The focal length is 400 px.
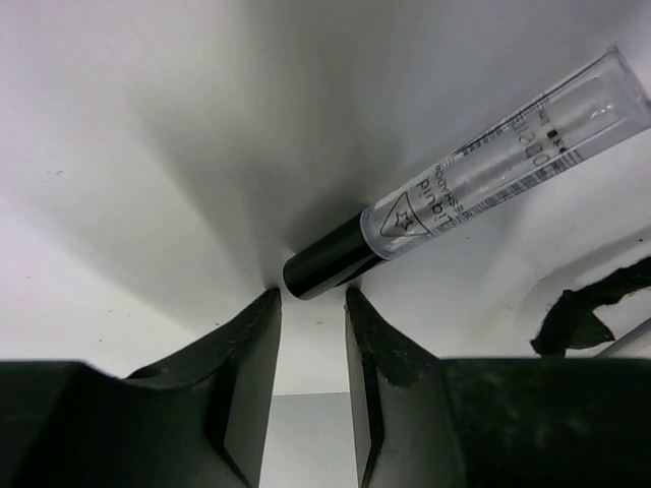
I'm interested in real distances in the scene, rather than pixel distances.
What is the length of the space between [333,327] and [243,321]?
0.09 meters

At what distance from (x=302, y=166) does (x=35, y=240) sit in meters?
0.09

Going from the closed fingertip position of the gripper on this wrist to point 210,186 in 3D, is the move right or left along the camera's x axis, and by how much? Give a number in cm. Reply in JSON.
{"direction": "left", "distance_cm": 2.0}

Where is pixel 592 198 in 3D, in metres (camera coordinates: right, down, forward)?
(0.062, -0.011, 0.094)

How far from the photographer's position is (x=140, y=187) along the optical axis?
3.58 inches

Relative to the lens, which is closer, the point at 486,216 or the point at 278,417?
the point at 486,216

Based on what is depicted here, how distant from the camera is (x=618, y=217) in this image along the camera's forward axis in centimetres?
10.1

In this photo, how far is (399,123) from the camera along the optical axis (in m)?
0.07

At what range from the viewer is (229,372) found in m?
0.07

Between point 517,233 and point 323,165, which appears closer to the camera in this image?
point 323,165

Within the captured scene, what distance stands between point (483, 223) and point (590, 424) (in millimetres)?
77

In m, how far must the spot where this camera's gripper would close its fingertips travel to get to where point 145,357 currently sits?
0.14

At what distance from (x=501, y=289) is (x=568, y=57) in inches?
3.71

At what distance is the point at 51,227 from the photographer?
10.7cm

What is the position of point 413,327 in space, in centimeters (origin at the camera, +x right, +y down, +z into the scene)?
(3.8, 3.8, 18.0)

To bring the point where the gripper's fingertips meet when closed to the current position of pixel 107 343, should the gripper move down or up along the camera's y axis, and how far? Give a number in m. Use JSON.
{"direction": "down", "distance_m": 0.033}

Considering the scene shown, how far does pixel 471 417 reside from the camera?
1.25 inches

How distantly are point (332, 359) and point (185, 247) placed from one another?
0.468 ft

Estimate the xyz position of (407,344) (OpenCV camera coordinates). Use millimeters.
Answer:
(18, 22, 90)

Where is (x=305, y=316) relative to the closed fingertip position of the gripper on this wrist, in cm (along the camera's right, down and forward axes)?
(-0.3, 1.2, 2.2)

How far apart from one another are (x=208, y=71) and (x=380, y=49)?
28mm

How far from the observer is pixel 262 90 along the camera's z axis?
0.222 feet

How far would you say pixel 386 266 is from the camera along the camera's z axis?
0.410ft

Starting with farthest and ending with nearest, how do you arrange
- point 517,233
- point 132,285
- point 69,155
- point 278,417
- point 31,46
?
point 278,417
point 132,285
point 517,233
point 69,155
point 31,46

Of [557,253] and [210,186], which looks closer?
[210,186]

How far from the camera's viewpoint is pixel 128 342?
0.20 m

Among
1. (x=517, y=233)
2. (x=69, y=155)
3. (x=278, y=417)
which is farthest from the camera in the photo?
(x=278, y=417)
